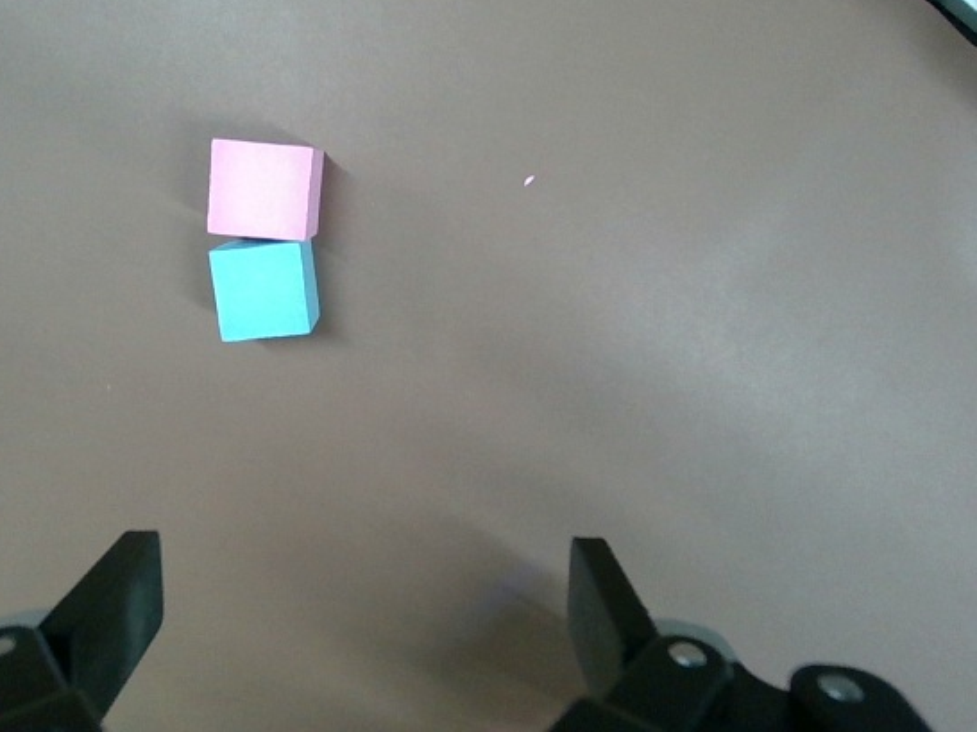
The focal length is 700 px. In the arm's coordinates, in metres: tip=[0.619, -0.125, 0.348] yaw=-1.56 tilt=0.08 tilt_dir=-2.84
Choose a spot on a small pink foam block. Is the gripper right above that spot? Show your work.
Small pink foam block: at (263, 185)
Where the gripper would land: (384, 314)
Gap right in the picture ≈ -0.073 m
Gap up in the picture ≈ 0.095 m
Picture right, in the arm's axes = (cos(yaw), sin(yaw)) = (cos(-1.56), sin(-1.56)) = (0.011, -1.000)
Picture up, in the arm's axes = (-sin(yaw), cos(yaw)) = (1.000, 0.011)
Move = gap right · picture right + gap up · picture up = -0.073 · (0.011, -1.000) + 0.095 · (1.000, 0.011) = (0.094, 0.074) m
Target = tip + move = (0.619, -0.125) + (0.094, 0.074) = (0.713, -0.051) m
Length of the move = √(0.094² + 0.074²) = 0.120 m
Lined up (within 0.02 m)? 0.120 ≥ 0.02, so no
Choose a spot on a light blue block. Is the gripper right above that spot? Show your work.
Light blue block: at (263, 280)
Where the gripper would land: (384, 314)
Gap right in the picture ≈ -0.077 m
Gap up in the picture ≈ 0.035 m
Picture right, in the arm's axes = (cos(yaw), sin(yaw)) = (cos(-1.56), sin(-1.56)) = (0.011, -1.000)
Picture up, in the arm's axes = (-sin(yaw), cos(yaw)) = (1.000, 0.011)
Move = gap right · picture right + gap up · picture up = -0.077 · (0.011, -1.000) + 0.035 · (1.000, 0.011) = (0.034, 0.077) m
Target = tip + move = (0.619, -0.125) + (0.034, 0.077) = (0.653, -0.048) m
Length of the move = √(0.034² + 0.077²) = 0.084 m
Lined up (within 0.02 m)? 0.084 ≥ 0.02, so no
